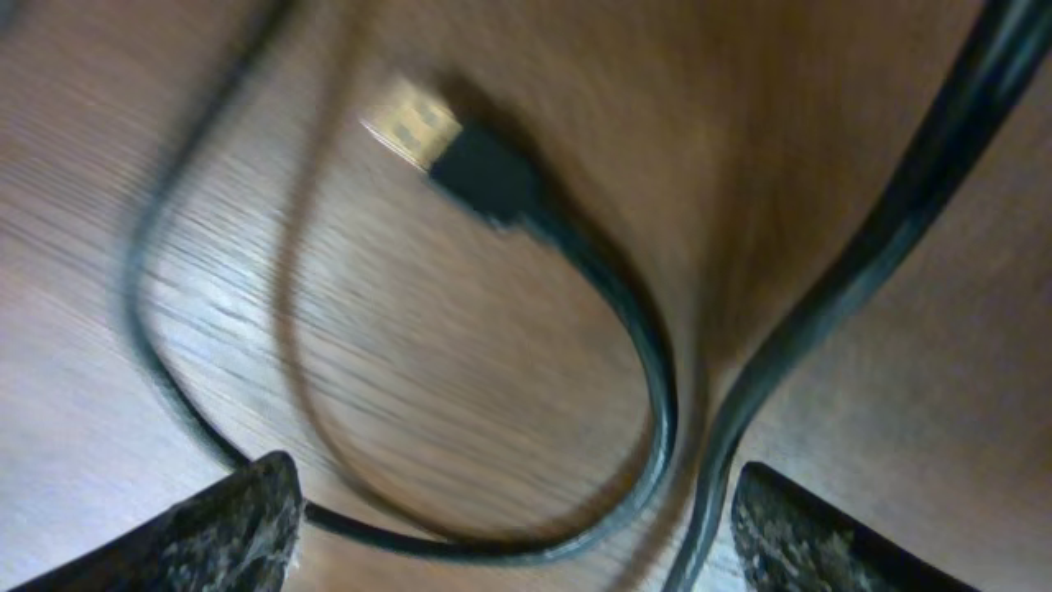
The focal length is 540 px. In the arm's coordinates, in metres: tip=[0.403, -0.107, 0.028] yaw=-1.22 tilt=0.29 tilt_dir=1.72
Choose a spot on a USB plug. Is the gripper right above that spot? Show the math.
USB plug: at (454, 148)
Going straight down, the gripper lands at: (563, 391)
Error right in the image ~ -0.023 m
Error up in the image ~ 0.054 m
Image right, in the arm's axes = (cos(yaw), sin(yaw)) = (cos(-1.22), sin(-1.22)) = (0.344, -0.939)
Image up, in the arm's axes = (-sin(yaw), cos(yaw)) = (0.939, 0.344)
Move = error right * image right + error up * image up = -0.023 * (0.344, -0.939) + 0.054 * (0.939, 0.344) = (0.043, 0.040) m
Target = tip + move = (0.403, -0.107) + (0.043, 0.040) = (0.446, -0.067) m
Length of the move = sqrt(0.043**2 + 0.040**2) = 0.059 m
Lined up (within 0.02 m)? 0.059 >= 0.02, so no
